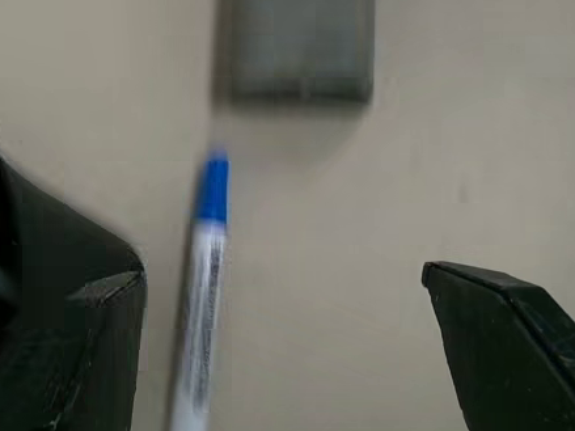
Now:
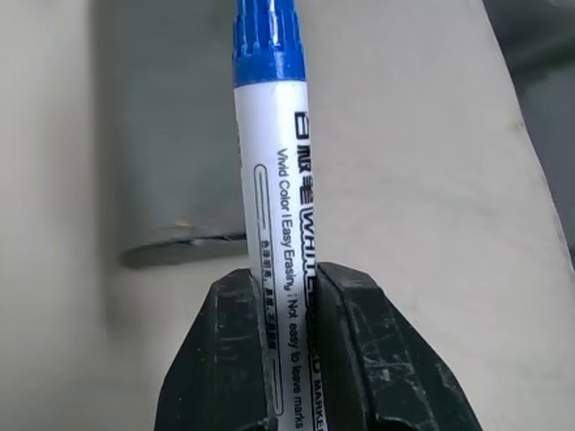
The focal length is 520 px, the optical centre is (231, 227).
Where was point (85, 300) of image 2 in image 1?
[192, 131]
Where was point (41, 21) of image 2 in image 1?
out of view
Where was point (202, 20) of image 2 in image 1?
out of view
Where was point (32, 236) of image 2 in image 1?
[151, 73]
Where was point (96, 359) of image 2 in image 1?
[197, 180]
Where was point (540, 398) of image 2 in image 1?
out of view
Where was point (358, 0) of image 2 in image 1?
out of view
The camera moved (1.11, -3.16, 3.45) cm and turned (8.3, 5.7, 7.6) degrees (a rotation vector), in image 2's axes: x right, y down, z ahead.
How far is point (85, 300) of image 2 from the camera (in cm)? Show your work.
Match in image 1: (192, 131)
Lens distortion: small
Without the rotation = (192, 131) rotated by (-8.3, -5.7, -7.6) degrees = (133, 216)
Shift in y = 216 - 300 = -84 px
Pixels from centre = 216 - 227 = -11 px
Depth = (focal length * move down - pixels from centre * move ahead) / shift = (520 * (-3.16) - (-11) * 3.45) / (-84) = (-1643.2 - (-37.95)) / (-84) = -1605.25 / (-84) = 19.1 cm
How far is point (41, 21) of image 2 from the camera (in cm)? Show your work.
Match in image 1: out of view, so can't triangulate
Estimated depth: about 22.0 cm
